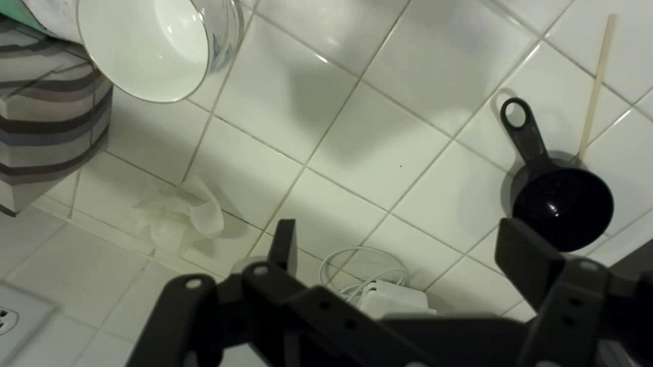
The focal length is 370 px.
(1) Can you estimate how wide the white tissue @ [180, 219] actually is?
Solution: 10.1 centimetres
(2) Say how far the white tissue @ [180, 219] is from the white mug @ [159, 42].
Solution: 21.9 centimetres
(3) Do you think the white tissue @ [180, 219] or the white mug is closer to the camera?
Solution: the white mug
